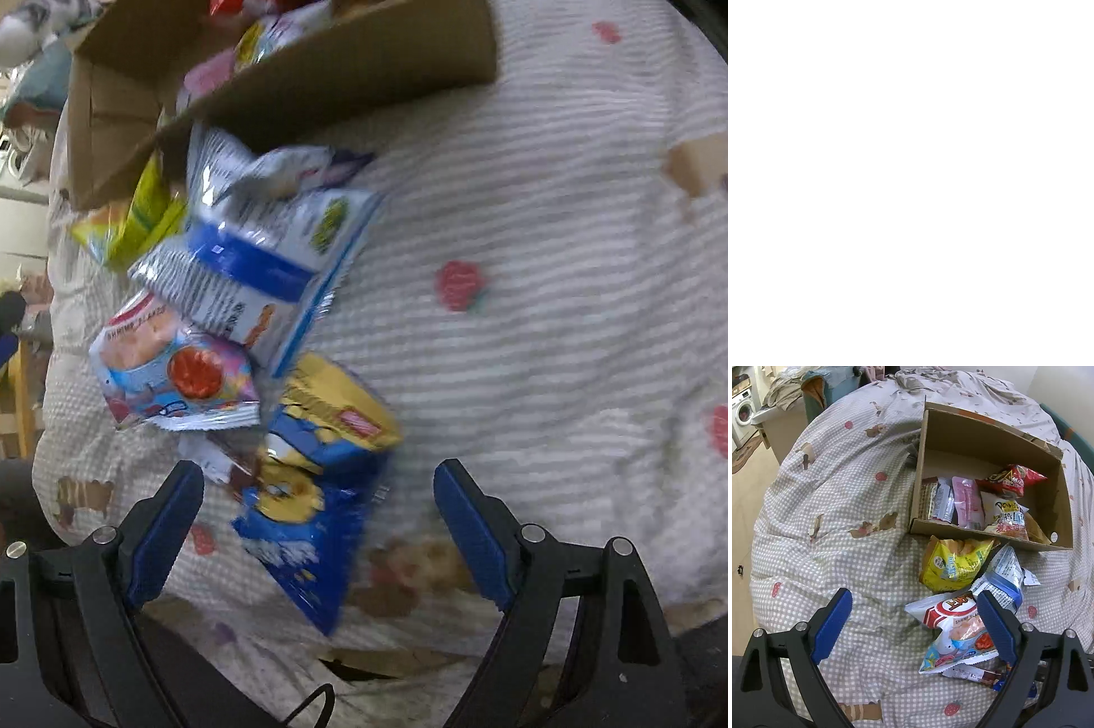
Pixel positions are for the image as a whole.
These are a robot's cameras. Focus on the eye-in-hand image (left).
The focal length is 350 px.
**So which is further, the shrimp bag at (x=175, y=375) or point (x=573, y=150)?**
The shrimp bag at (x=175, y=375) sits farther back.

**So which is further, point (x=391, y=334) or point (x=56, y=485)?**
Point (x=56, y=485) sits farther back.

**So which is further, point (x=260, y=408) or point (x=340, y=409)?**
Point (x=260, y=408) sits farther back.

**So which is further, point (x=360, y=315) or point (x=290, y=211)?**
Point (x=360, y=315) sits farther back.

